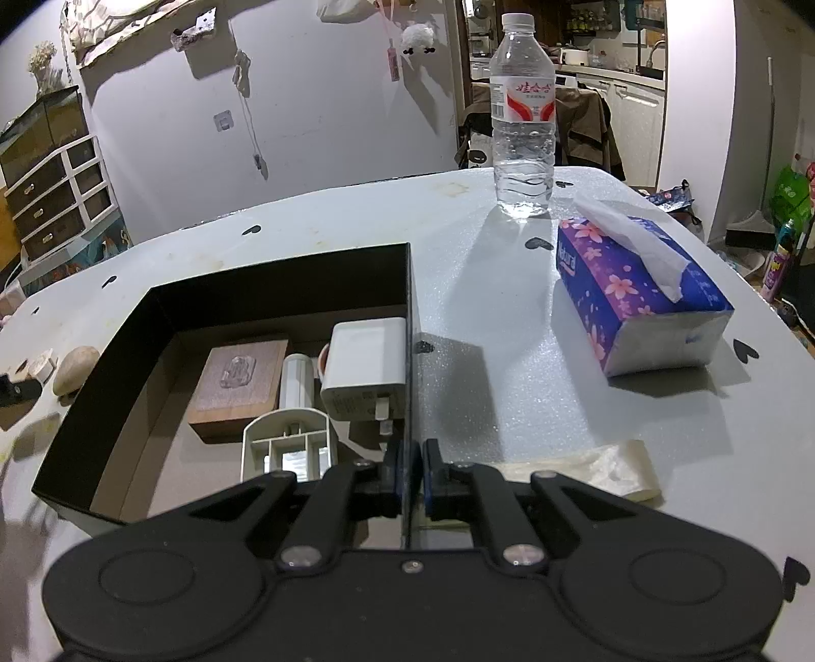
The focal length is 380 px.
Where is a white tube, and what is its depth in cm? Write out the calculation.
Pixel: (297, 382)
Endpoints: (280, 381), (314, 381)
Apparent size = 314 - 280 = 34 px
Real size ≈ 2.0 cm
Distance = focal length · real size / apparent size = 380 · 2.0 / 34 = 22.4 cm
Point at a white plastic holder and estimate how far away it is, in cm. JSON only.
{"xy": [287, 448], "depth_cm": 18.3}
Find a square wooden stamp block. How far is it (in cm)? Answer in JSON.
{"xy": [239, 390], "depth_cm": 21.5}
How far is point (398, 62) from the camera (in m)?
0.798
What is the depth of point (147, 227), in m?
0.991
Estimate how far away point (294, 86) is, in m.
0.809
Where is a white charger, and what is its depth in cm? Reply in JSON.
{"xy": [363, 372], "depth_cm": 18.6}
